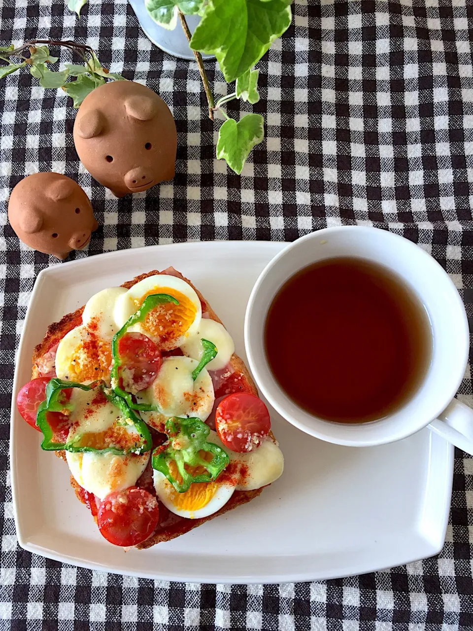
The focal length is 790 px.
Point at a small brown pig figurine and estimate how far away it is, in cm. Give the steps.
Pixel: (125, 137)
Edges: (104, 85), (148, 188)
Span in the image = sqrt((148 - 104)**2 + (188 - 85)**2) = 112 px
Physical span ~ 5.8 cm
Distance from the camera = focal length * physical span / span in the image = 790 * 5.8 / 112 = 40.9 cm
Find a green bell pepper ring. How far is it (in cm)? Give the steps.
Pixel: (117, 339)
Edges: (123, 398), (148, 296)
Span in the image = sqrt((148 - 123)**2 + (398 - 296)**2) = 105 px
Physical span ~ 5.1 cm
Distance from the camera = focal length * physical span / span in the image = 790 * 5.1 / 105 = 38.4 cm
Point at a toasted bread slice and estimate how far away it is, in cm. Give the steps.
Pixel: (232, 383)
Edges: (83, 307), (218, 515)
Span in the image = sqrt((218 - 83)**2 + (515 - 307)**2) = 248 px
Physical span ~ 12.6 cm
Distance from the camera = focal length * physical span / span in the image = 790 * 12.6 / 248 = 40.1 cm
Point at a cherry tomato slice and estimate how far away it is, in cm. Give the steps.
Pixel: (33, 403)
Edges: (24, 384), (67, 437)
Span in the image = sqrt((67 - 24)**2 + (437 - 384)**2) = 68 px
Physical span ~ 3.3 cm
Distance from the camera = focal length * physical span / span in the image = 790 * 3.3 / 68 = 38.3 cm
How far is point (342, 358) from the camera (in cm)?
39.5
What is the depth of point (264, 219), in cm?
44.8
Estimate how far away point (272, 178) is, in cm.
45.3
